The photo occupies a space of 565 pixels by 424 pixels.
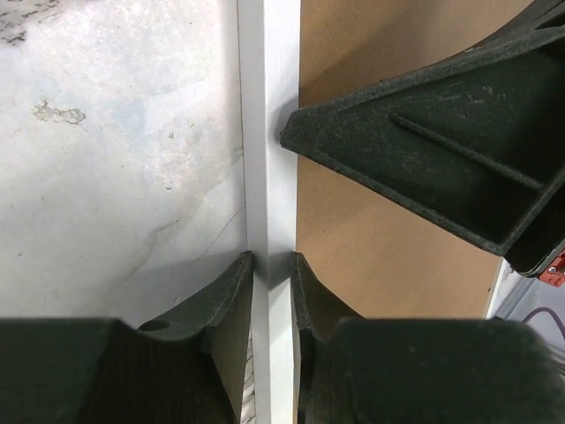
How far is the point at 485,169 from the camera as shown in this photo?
0.11m

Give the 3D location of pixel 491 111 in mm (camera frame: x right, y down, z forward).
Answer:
(62, -31, 102)

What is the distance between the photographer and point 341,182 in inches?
6.35

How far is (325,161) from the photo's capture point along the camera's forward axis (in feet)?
0.38

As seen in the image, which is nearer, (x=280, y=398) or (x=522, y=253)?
(x=522, y=253)

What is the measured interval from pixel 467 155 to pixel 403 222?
4.30 inches

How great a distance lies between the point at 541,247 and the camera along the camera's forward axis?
0.10m

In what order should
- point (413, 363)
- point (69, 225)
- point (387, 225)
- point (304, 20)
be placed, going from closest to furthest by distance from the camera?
point (413, 363) < point (69, 225) < point (304, 20) < point (387, 225)

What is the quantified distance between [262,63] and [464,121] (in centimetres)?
6.6

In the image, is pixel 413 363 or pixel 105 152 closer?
pixel 413 363

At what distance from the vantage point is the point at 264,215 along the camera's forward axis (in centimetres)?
13.4

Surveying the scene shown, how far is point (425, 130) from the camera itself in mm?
106

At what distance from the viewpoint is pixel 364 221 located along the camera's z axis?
0.605ft

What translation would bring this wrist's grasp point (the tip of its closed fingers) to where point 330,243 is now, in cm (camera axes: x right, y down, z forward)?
(2.9, -0.5, 2.3)

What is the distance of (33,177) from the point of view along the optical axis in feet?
0.30

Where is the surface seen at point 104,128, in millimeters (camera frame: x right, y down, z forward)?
(-53, -26, 100)

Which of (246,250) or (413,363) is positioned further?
(246,250)

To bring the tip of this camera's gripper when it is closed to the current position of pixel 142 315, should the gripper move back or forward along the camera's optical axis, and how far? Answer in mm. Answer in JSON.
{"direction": "back", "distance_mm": 21}

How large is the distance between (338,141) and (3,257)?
0.10 meters

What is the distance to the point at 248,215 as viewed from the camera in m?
0.14

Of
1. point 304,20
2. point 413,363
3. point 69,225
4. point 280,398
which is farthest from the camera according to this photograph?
point 280,398

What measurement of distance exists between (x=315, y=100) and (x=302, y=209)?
1.80 inches

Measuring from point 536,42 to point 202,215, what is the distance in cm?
11.5

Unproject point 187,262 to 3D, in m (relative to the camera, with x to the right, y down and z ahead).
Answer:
(-0.038, 0.018, 0.133)

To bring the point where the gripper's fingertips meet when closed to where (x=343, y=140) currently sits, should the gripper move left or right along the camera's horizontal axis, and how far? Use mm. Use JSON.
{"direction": "right", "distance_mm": 26}

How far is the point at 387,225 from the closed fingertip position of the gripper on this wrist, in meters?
0.09

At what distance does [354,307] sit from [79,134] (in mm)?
169
